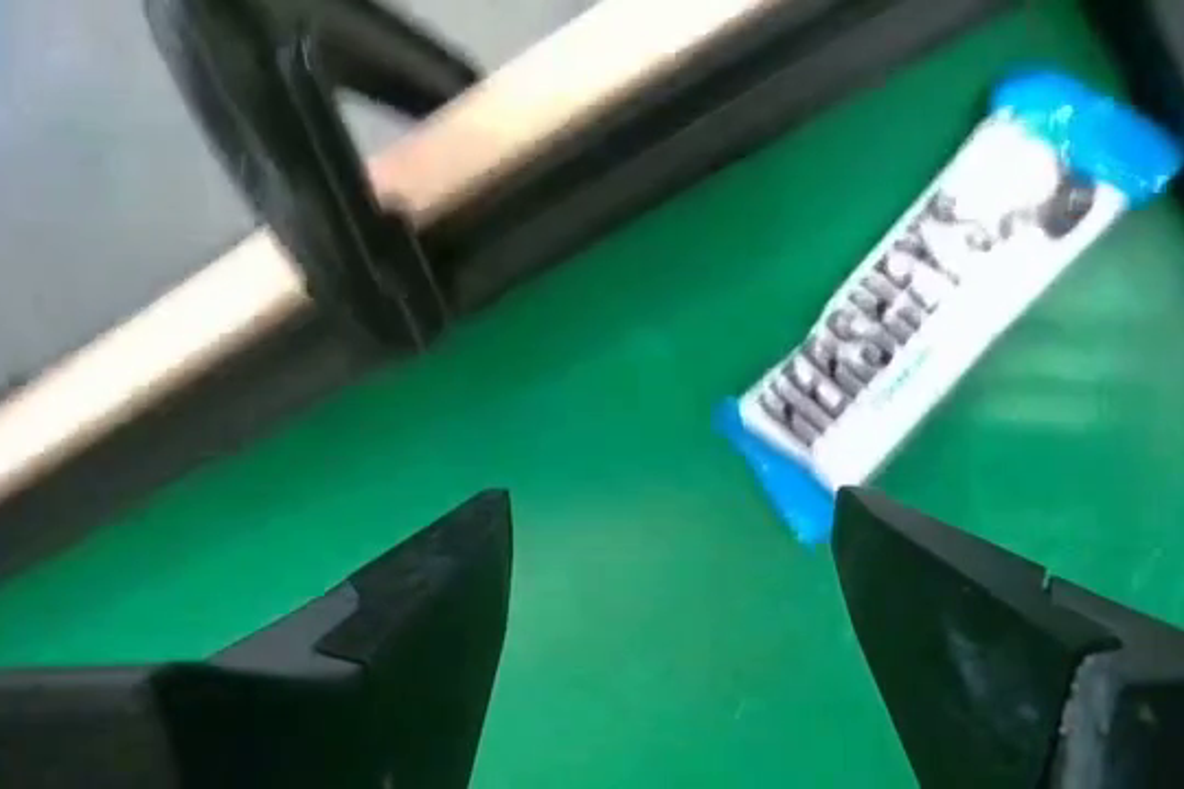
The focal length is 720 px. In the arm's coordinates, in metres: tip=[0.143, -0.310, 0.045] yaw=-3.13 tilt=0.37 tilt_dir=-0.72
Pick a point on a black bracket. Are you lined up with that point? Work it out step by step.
Black bracket: at (321, 178)
Spot straight below the gripper: (733, 455)
Error right in the image ≈ -0.074 m
Error up in the image ≈ 0.057 m
Image right, in the arm's axes = (cos(yaw), sin(yaw)) = (cos(-3.13), sin(-3.13)) = (-1.000, -0.012)
Image up, in the arm's axes = (-sin(yaw), cos(yaw)) = (0.012, -1.000)
Move = error right * image right + error up * image up = -0.074 * (-1.000, -0.012) + 0.057 * (0.012, -1.000) = (0.075, -0.056) m
Target = tip + move = (0.143, -0.310) + (0.075, -0.056) = (0.218, -0.366) m
Length of the move = sqrt(0.075^2 + (-0.056)^2) = 0.094 m
Lined up (within 0.02 m)? 0.094 >= 0.02, so no
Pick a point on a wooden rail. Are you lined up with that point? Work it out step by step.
Wooden rail: at (165, 375)
Spot straight below the gripper: (733, 455)
Error right in the image ≈ -0.143 m
Error up in the image ≈ 0.015 m
Image right, in the arm's axes = (cos(yaw), sin(yaw)) = (cos(-3.13), sin(-3.13)) = (-1.000, -0.012)
Image up, in the arm's axes = (-sin(yaw), cos(yaw)) = (0.012, -1.000)
Move = error right * image right + error up * image up = -0.143 * (-1.000, -0.012) + 0.015 * (0.012, -1.000) = (0.143, -0.013) m
Target = tip + move = (0.143, -0.310) + (0.143, -0.013) = (0.286, -0.323) m
Length of the move = sqrt(0.143^2 + (-0.013)^2) = 0.144 m
Lined up (within 0.02 m)? 0.144 >= 0.02, so no
